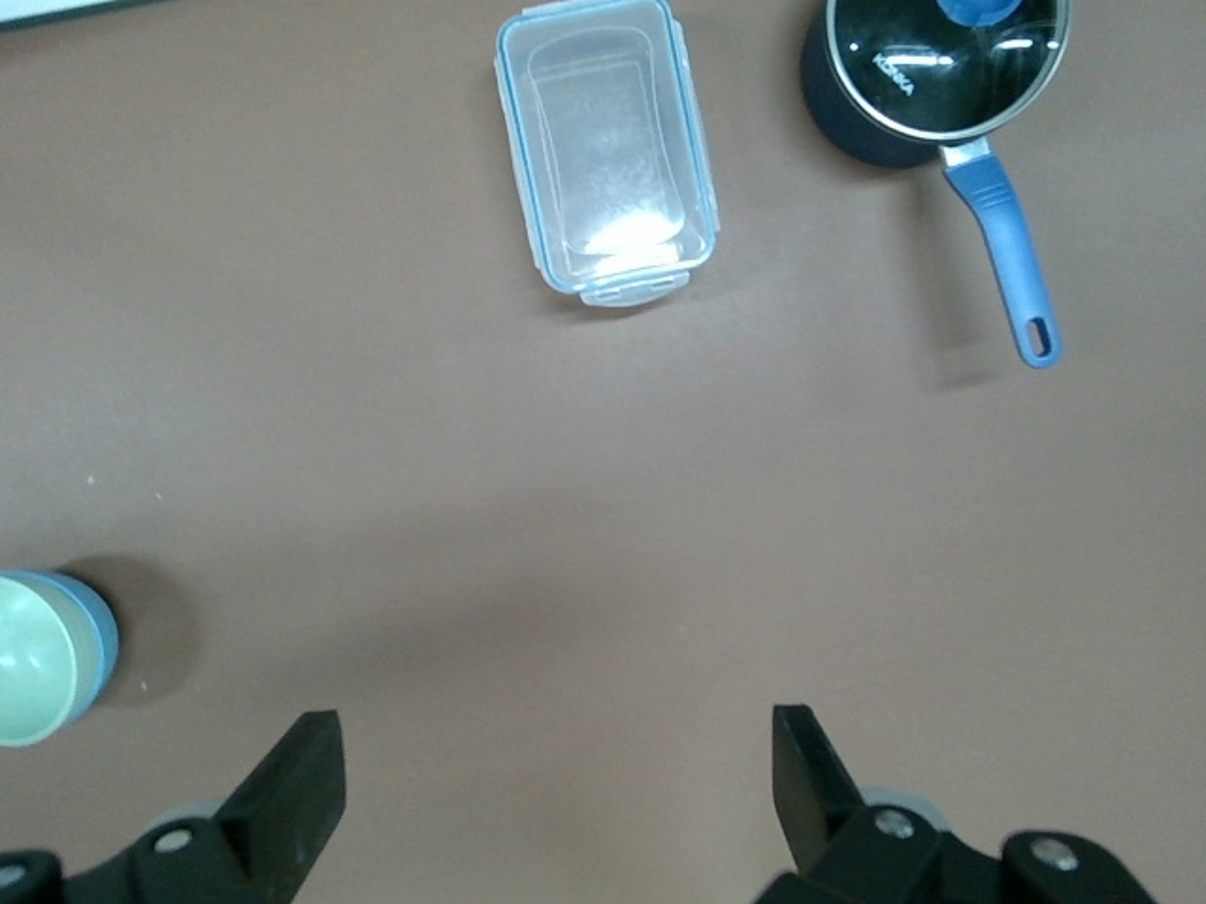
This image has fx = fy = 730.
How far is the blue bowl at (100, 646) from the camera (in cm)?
58.0
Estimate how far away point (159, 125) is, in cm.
60.0
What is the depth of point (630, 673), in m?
0.647
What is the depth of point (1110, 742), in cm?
65.4
